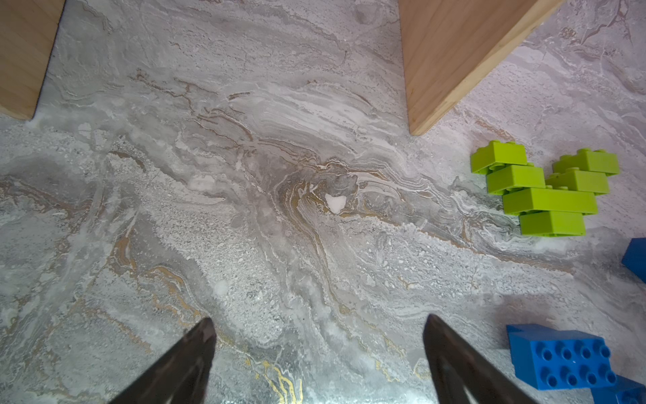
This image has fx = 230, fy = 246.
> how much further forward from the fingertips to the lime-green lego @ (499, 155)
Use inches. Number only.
5.7
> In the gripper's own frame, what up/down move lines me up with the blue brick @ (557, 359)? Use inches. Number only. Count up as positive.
-3.7
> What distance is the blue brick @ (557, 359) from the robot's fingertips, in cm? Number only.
20.8
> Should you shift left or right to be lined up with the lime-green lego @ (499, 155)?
right
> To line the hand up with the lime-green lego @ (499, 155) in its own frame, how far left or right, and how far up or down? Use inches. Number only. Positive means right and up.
(6.6, 1.0)
